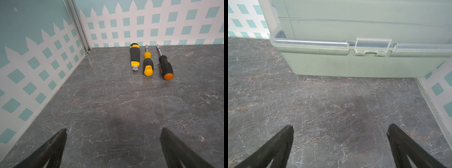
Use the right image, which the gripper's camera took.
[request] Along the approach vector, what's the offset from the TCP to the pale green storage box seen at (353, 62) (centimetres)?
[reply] 17.0 cm
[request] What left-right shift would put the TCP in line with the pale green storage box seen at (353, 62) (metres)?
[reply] 0.031 m right
